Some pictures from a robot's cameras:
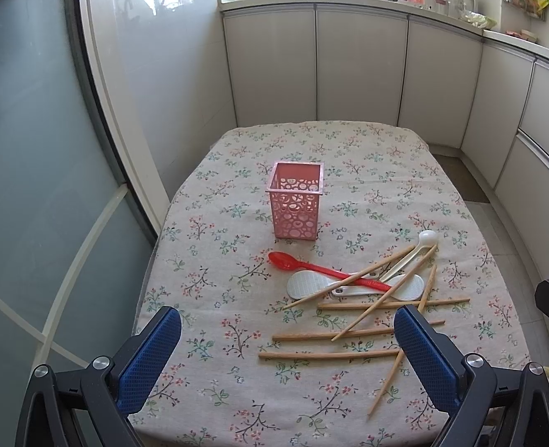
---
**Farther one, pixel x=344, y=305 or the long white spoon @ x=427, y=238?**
long white spoon @ x=427, y=238

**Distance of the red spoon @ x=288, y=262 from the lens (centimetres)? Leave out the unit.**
37.6

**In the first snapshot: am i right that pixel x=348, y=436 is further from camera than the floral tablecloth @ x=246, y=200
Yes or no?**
No

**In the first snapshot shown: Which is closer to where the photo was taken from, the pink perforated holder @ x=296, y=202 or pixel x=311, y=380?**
pixel x=311, y=380

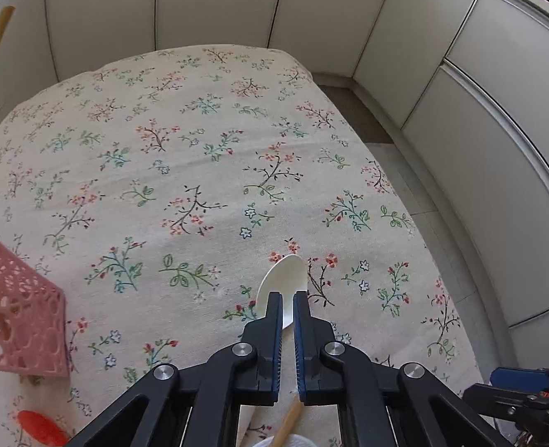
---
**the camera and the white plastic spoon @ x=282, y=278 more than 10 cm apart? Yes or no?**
Yes

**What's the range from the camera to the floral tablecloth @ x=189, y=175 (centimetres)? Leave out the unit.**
22.8

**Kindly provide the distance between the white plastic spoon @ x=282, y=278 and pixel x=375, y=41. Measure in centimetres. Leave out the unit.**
104.6

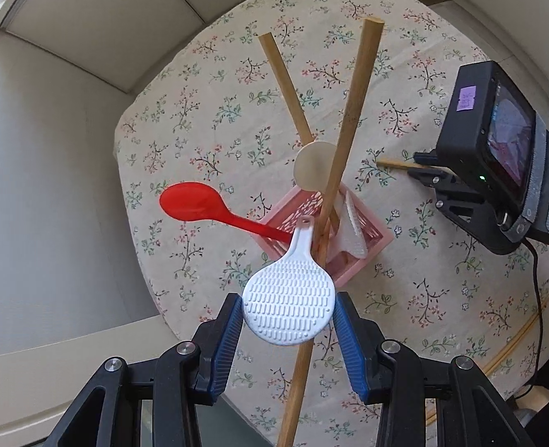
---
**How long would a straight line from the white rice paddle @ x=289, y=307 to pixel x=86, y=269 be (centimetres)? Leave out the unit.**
43.5

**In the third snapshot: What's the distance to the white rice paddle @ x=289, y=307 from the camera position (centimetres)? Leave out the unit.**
11.7

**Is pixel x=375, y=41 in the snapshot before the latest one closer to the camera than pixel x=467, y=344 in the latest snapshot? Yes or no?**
No

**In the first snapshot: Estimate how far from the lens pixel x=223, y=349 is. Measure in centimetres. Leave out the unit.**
29.2

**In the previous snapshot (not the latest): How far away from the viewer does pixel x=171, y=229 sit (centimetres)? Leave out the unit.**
19.4

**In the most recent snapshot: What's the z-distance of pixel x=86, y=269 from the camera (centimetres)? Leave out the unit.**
36.9

